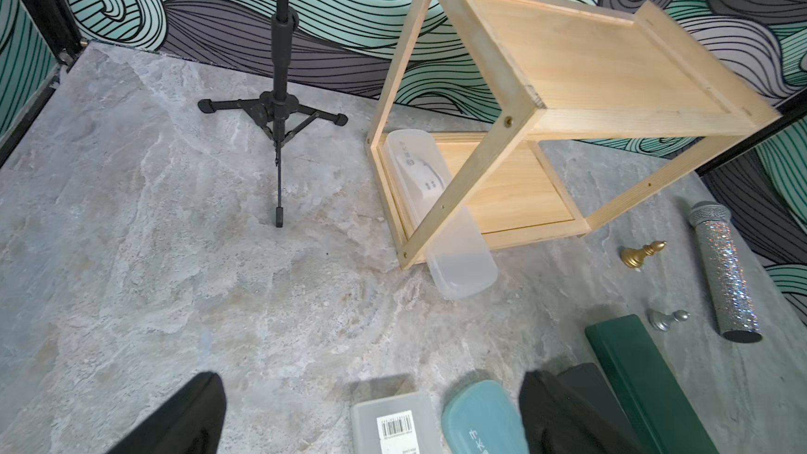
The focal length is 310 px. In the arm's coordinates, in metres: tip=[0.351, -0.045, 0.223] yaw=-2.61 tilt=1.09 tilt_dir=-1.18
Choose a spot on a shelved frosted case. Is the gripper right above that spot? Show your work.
Shelved frosted case: pixel (462, 255)
Going straight down, the gripper lands at: (310, 422)
Gap right in the picture ≈ 0.147 m
Gap up in the picture ≈ 0.145 m
Picture right, in the arm's axes = (cos(yaw), sin(yaw)) = (cos(-2.61), sin(-2.61)) = (-0.862, -0.507)
Picture up, in the arm's axes = (-sin(yaw), cos(yaw)) = (0.507, -0.862)
Move = gap right × picture right + gap up × picture up = 0.147 × (-0.862, -0.507) + 0.145 × (0.507, -0.862) = (-0.053, -0.200) m
Target = tip + move = (0.351, -0.045) + (-0.053, -0.200) = (0.298, -0.245) m
Length of the move = √((-0.053)² + (-0.200)²) = 0.207 m
Lined up (within 0.02 m)? 0.207 ≥ 0.02, so no
